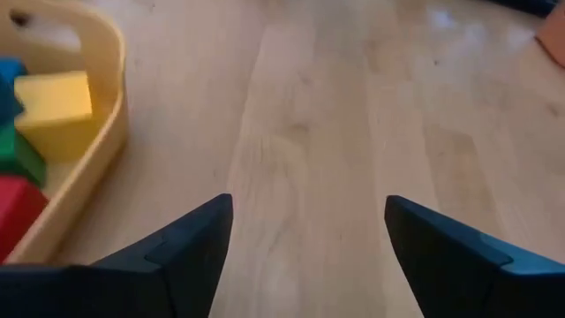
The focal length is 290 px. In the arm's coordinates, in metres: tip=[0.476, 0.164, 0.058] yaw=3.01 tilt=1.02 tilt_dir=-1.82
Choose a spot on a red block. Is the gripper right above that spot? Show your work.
Red block: pixel (22, 199)
Spot straight below the gripper: (285, 259)
Error right in the image ≈ -0.113 m
Error up in the image ≈ 0.004 m
Image right, in the arm's axes = (cos(yaw), sin(yaw)) = (cos(3.01), sin(3.01)) = (-0.991, 0.131)
Image up, in the arm's axes = (-sin(yaw), cos(yaw)) = (-0.131, -0.991)
Move = error right * image right + error up * image up = -0.113 * (-0.991, 0.131) + 0.004 * (-0.131, -0.991) = (0.111, -0.019) m
New position = tip + move = (0.476, 0.164) + (0.111, -0.019) = (0.587, 0.145) m
Length of the move = sqrt(0.111^2 + (-0.019)^2) = 0.113 m
Lined up (within 0.02 m)? 0.113 >= 0.02, so no
